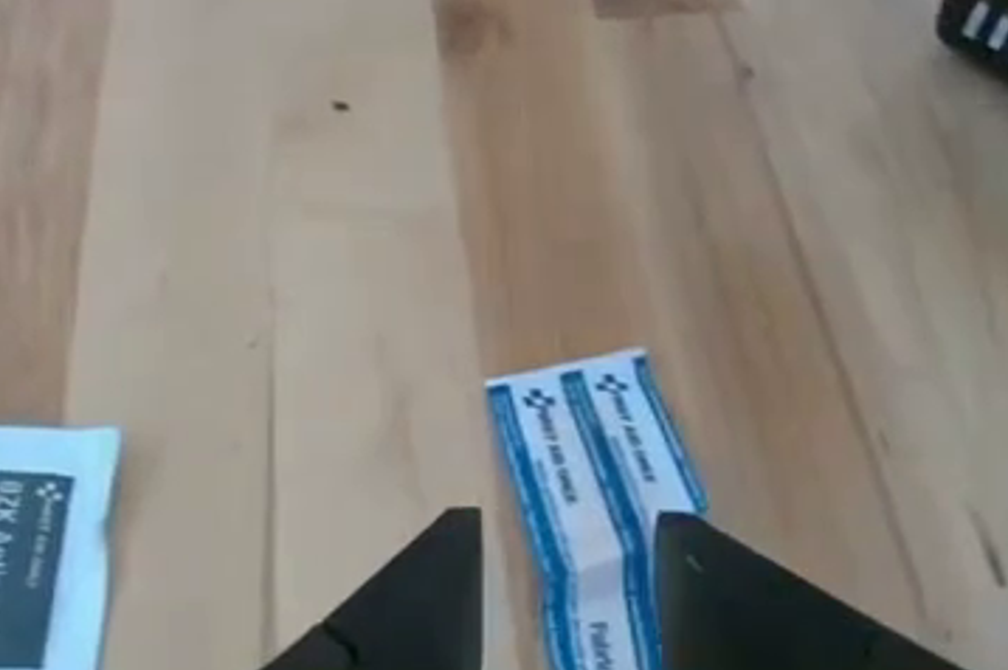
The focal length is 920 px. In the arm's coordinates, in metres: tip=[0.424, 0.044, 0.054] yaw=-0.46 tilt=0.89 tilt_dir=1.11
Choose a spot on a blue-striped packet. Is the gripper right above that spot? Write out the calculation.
Blue-striped packet: pixel (601, 570)
Where the gripper would land: (547, 664)
Gap right in the picture ≈ 0.010 m
Gap up in the picture ≈ 0.017 m
Picture right, in the arm's axes = (cos(yaw), sin(yaw)) = (cos(-0.46), sin(-0.46)) = (0.896, -0.444)
Picture up, in the arm's axes = (-sin(yaw), cos(yaw)) = (0.444, 0.896)
Move = gap right × picture right + gap up × picture up = 0.010 × (0.896, -0.444) + 0.017 × (0.444, 0.896) = (0.017, 0.011) m
Goal = tip + move = (0.424, 0.044) + (0.017, 0.011) = (0.441, 0.055) m
Length of the move = √(0.017² + 0.011²) = 0.02025 m
Lined up (within 0.02 m)? 0.02025 ≥ 0.02, so no
